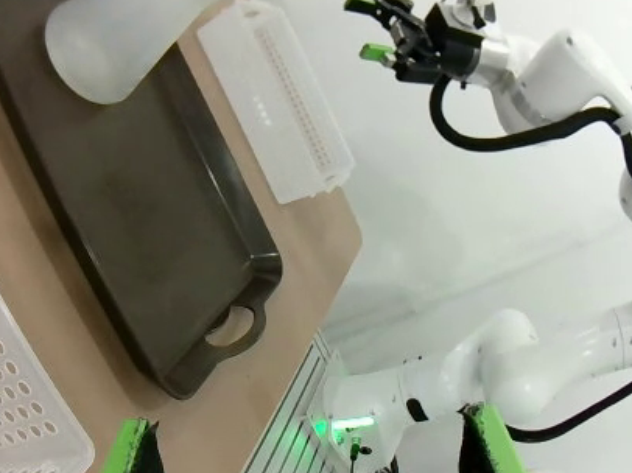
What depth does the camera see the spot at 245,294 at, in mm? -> Roughly 591 millimeters from the viewpoint.
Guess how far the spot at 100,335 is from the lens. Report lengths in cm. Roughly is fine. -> The depth is 39 centimeters.
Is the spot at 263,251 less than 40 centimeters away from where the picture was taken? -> No.
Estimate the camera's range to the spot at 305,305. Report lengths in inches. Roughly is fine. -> Its depth is about 30 inches.
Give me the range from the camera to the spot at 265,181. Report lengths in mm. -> Depth: 767 millimeters.
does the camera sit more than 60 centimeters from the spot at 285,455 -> Yes.
